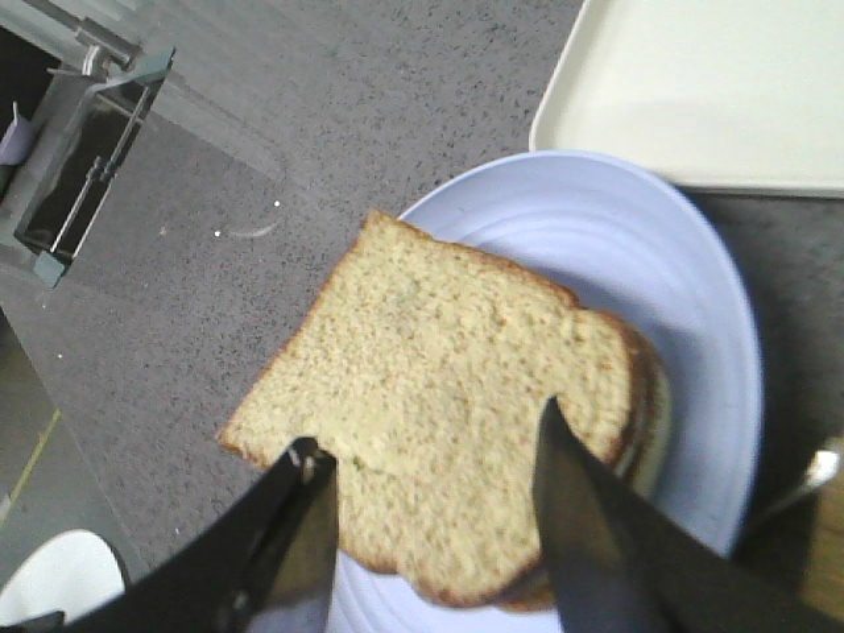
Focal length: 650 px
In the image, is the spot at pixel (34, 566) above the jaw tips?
No.

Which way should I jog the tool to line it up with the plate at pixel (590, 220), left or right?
right

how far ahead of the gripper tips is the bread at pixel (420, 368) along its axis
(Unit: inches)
3.9

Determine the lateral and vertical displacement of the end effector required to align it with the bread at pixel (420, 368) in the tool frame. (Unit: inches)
left: 0.1, down: 1.1

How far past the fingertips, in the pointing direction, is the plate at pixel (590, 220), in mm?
136

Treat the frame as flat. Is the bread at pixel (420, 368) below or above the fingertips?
Above.

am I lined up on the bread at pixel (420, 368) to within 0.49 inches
No.

